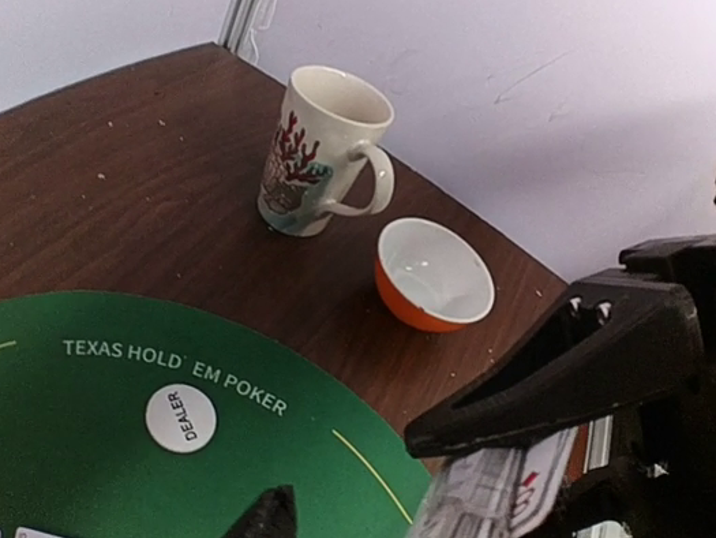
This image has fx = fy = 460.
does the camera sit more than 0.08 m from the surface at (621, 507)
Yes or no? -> Yes.
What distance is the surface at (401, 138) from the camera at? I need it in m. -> 0.653 m.
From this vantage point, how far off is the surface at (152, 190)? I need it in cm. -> 39.5 cm.
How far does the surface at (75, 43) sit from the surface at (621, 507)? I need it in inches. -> 23.9 in.
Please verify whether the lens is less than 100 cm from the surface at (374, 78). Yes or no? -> Yes.
